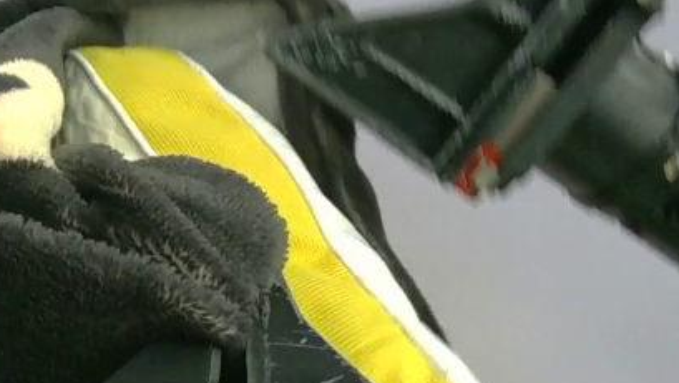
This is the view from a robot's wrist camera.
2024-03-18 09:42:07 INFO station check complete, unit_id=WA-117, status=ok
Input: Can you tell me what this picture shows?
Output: A close, slightly blurry view shows dark gripper parts near a fuzzy dark grey fabric and a yellow band with white edging, against a plain pale grey surface.
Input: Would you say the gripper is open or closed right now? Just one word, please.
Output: Open
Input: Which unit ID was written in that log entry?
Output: WA-117
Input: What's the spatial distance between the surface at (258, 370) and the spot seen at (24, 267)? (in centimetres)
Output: 3.4 centimetres
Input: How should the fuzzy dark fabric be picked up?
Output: Pinch a raised fold of it gently and lift slowly so it doesn't snag.
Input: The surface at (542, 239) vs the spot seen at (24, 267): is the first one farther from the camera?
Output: yes
